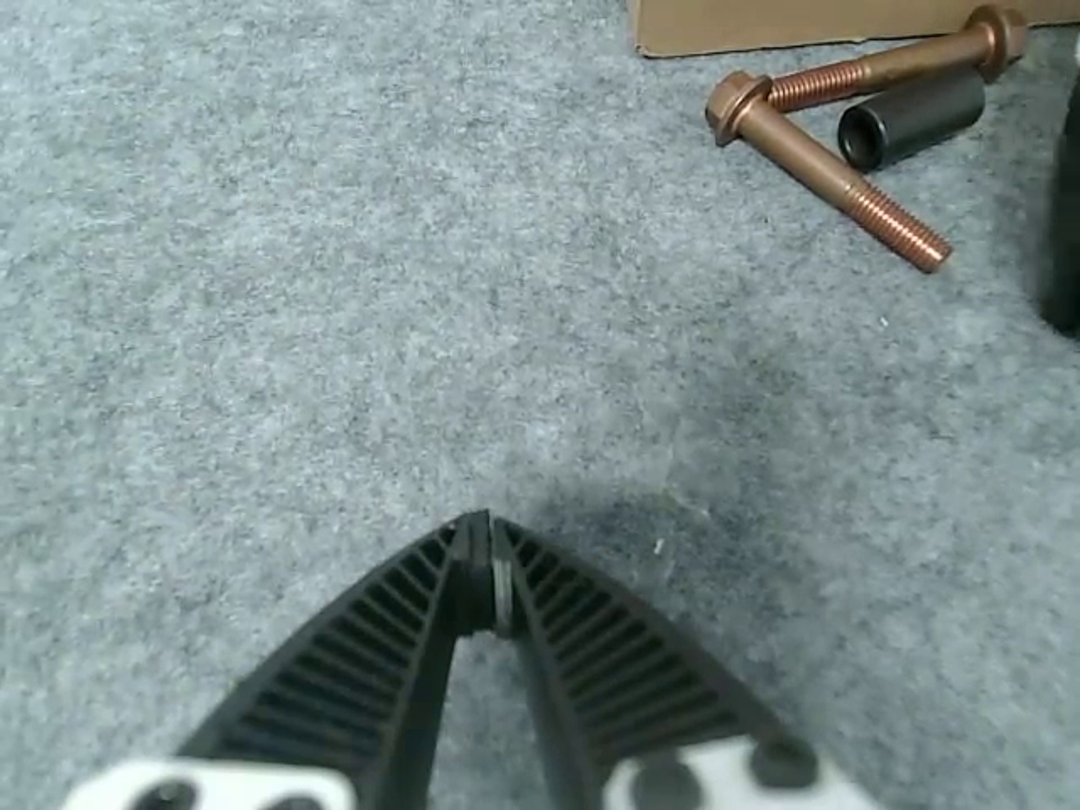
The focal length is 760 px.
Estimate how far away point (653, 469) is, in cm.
17.4
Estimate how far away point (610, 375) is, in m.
0.185
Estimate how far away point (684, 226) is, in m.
0.204
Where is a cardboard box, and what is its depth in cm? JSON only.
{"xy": [669, 26], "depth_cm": 22.3}
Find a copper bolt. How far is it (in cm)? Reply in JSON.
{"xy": [736, 113], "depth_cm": 20.6}
